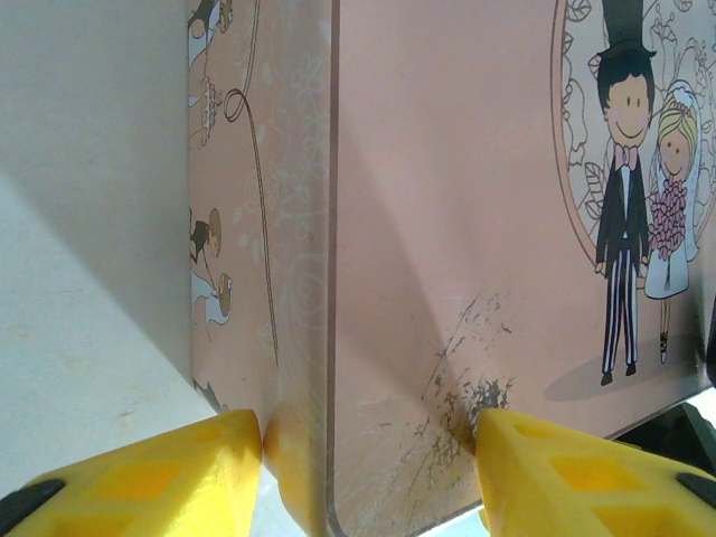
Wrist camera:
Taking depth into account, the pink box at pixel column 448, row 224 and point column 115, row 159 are 99 mm apart.
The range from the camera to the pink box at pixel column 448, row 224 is 83 mm.
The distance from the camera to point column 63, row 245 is 119 mm.
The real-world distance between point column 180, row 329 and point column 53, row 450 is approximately 46 mm.
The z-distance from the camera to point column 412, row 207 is 78 mm.
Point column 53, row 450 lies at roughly 121 mm from the camera.
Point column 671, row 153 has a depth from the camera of 137 mm.
